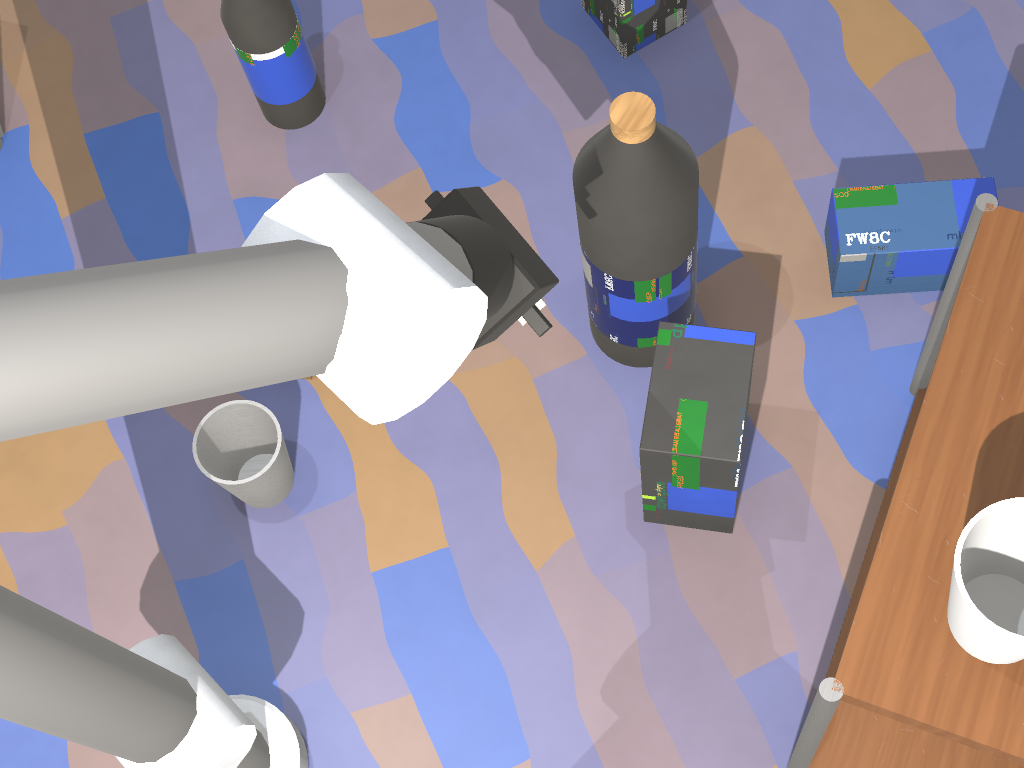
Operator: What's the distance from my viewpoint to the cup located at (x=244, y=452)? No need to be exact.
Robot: 1.2 m
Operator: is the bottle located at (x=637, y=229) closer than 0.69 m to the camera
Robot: No
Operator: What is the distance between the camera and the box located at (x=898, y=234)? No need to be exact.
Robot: 1.2 m
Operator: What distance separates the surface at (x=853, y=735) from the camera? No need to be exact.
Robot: 1.1 m
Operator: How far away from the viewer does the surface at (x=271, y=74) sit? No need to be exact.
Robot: 1.3 m
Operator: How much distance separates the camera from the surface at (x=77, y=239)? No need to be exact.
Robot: 1.4 m
